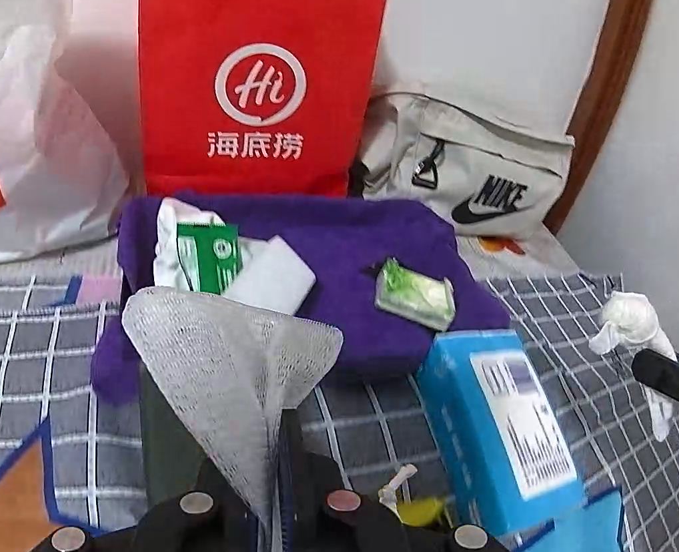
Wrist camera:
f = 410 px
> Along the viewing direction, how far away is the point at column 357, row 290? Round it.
Approximately 16 in.
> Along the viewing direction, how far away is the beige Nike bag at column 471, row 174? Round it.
Approximately 19 in.
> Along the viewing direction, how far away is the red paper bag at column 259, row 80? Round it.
Approximately 14 in.
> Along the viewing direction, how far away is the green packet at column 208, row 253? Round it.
Approximately 13 in.
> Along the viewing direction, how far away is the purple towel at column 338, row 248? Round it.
Approximately 17 in.
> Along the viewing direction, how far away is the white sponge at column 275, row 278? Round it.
Approximately 12 in.
